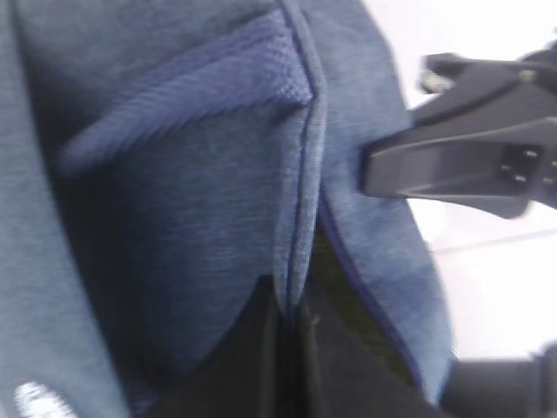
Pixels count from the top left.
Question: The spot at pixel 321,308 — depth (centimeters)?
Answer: The depth is 9.6 centimeters.

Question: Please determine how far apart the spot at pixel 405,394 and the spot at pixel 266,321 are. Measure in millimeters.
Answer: That's roughly 33 millimeters.

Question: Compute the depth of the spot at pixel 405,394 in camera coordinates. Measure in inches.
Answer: Approximately 2.6 inches.

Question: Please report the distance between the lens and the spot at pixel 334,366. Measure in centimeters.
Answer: Roughly 7.5 centimeters from the viewpoint.

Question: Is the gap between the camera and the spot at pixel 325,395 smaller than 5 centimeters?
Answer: no

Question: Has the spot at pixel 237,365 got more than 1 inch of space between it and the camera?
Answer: yes

